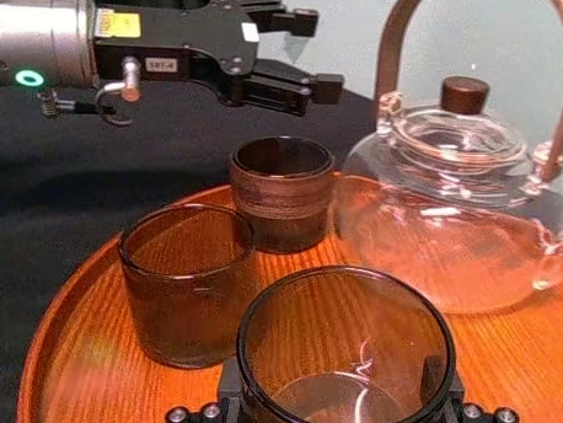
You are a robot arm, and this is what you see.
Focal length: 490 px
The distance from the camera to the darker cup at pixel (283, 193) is 303 mm.
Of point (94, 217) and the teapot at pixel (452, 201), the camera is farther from point (94, 217).
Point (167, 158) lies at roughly 476 mm from the camera.
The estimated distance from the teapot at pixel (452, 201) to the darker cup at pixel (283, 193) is 104 mm.
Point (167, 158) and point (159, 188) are 63 mm apart.
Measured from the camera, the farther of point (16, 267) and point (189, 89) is point (189, 89).
